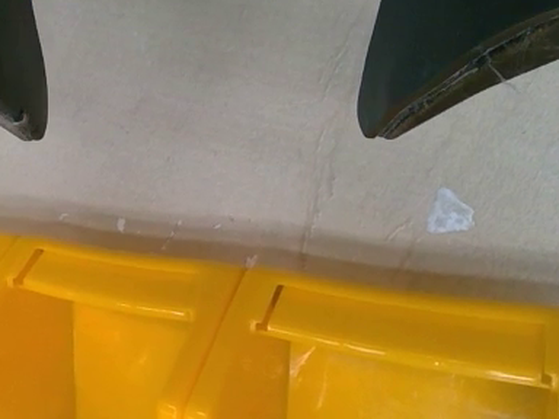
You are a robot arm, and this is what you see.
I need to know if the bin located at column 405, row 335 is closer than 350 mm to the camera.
yes
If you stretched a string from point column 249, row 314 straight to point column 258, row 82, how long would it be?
roughly 99 mm
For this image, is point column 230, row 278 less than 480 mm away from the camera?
yes
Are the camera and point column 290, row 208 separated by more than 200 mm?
yes
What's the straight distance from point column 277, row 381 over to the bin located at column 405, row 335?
roughly 69 mm
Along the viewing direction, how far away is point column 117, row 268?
roughly 263 mm
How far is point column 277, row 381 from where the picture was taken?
roughly 264 mm
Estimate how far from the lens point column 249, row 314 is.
roughly 230 mm
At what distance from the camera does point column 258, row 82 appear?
roughly 267 mm
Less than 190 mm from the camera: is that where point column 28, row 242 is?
no
